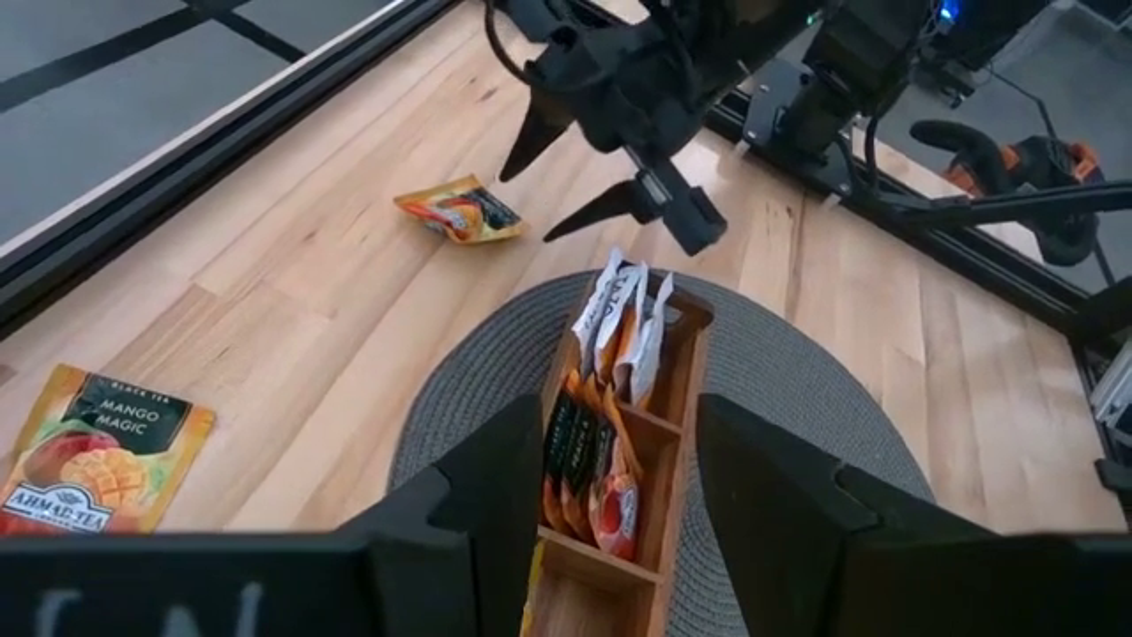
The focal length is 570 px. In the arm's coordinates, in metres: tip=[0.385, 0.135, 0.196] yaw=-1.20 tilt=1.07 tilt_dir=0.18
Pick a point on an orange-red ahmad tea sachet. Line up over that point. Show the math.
Orange-red ahmad tea sachet: pixel (112, 436)
Where the gripper would land: (448, 635)
Offset right in the image ≈ -0.159 m
Offset up in the image ≈ 0.066 m
Image right, in the arm's axes = (cos(yaw), sin(yaw)) = (cos(-1.20), sin(-1.20)) = (0.362, -0.932)
Image up, in the arm's axes = (-sin(yaw), cos(yaw)) = (0.932, 0.362)
Move = offset right · image right + offset up · image up = -0.159 · (0.362, -0.932) + 0.066 · (0.932, 0.362) = (0.004, 0.172) m
New position = tip + move = (0.385, 0.135) + (0.004, 0.172) = (0.389, 0.307) m
Distance to move = √(0.004² + 0.172²) = 0.172 m
Already lined up (within 0.02 m)? 0.172 ≥ 0.02, so no
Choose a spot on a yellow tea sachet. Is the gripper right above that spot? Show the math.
Yellow tea sachet: pixel (457, 209)
Where the gripper would land: (448, 635)
Offset right in the image ≈ -0.032 m
Offset up in the image ≈ 0.248 m
Image right, in the arm's axes = (cos(yaw), sin(yaw)) = (cos(-1.20), sin(-1.20)) = (0.362, -0.932)
Image up, in the arm's axes = (-sin(yaw), cos(yaw)) = (0.932, 0.362)
Move = offset right · image right + offset up · image up = -0.032 · (0.362, -0.932) + 0.248 · (0.932, 0.362) = (0.220, 0.120) m
New position = tip + move = (0.385, 0.135) + (0.220, 0.120) = (0.605, 0.255) m
Distance to move = √(0.220² + 0.120²) = 0.251 m
Lined up (within 0.02 m)? 0.251 ≥ 0.02, so no
